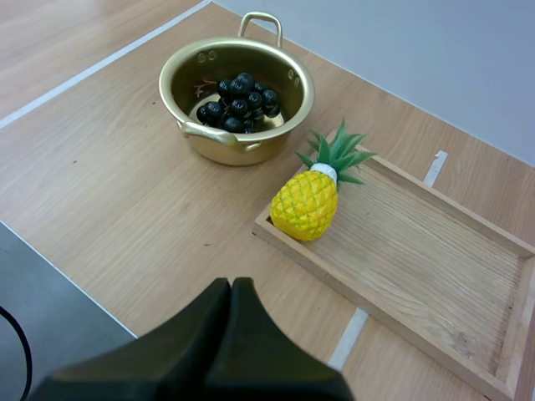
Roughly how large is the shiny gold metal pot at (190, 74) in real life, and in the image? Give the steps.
True size ≈ 15.9 cm
Edge pixels: (208, 39), (274, 154)
Apparent size = sqrt((274 - 208)^2 + (154 - 39)^2) = 133 px
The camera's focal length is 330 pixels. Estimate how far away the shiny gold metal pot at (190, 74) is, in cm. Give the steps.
Distance = focal length * true size / apparent size = 330 * 15.9 / 133 = 39.5 cm
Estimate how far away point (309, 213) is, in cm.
28.5
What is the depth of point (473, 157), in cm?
43.0
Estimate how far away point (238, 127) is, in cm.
35.5
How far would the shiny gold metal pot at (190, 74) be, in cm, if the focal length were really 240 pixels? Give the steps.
Distance = focal length * true size / apparent size = 240 * 15.9 / 133 = 28.7 cm
